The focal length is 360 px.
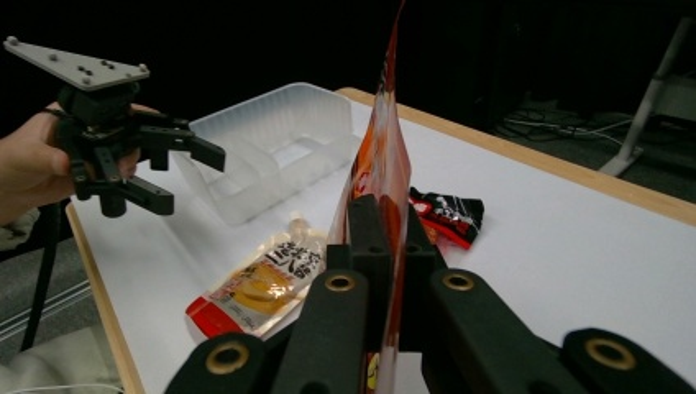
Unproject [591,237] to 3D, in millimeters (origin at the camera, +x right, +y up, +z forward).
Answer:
(263, -43, 381)

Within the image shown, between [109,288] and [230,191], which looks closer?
[109,288]

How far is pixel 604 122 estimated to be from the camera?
6.192 ft

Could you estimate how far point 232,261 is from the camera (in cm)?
40.0

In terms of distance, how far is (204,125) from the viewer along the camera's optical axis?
0.494 m

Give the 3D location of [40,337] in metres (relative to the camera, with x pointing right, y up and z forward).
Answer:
(-0.996, -0.455, 1.149)

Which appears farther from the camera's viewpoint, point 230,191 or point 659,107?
point 659,107

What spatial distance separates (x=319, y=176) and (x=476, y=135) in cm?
28.1

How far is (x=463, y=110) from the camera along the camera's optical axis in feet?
5.865

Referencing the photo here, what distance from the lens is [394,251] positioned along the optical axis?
0.076 metres

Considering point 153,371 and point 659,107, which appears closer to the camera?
point 153,371

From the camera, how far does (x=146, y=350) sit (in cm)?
32.2

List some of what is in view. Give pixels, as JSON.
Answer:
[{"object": "bag", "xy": [381, 155]}]

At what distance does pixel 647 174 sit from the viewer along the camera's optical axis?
4.941 feet

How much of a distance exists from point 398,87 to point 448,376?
1775 millimetres

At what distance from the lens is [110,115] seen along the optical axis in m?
0.317

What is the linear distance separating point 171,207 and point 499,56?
1.635 meters

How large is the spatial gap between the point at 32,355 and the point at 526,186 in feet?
2.038
